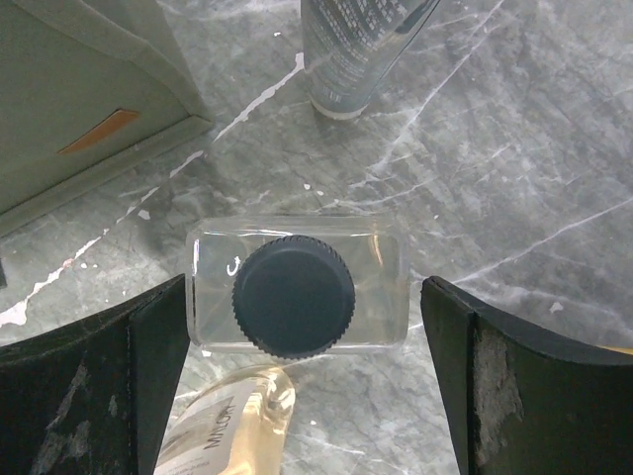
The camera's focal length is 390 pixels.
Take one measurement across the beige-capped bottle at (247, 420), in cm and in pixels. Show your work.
Real span ≈ 7.3 cm
Edge pixels: (178, 420), (289, 420)
Apparent span = 289 - 178 = 111 px
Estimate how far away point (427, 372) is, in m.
0.29
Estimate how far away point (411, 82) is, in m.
0.28
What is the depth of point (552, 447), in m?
0.07
